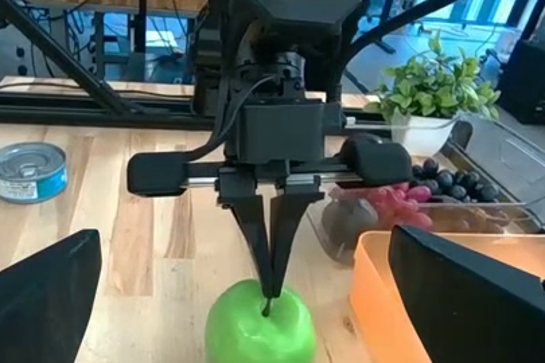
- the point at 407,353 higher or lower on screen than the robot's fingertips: Lower
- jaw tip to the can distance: 444mm
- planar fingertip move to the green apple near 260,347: Right: 19mm and down: 146mm
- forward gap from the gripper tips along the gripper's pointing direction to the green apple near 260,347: 129mm
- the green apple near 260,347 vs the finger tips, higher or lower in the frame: Lower
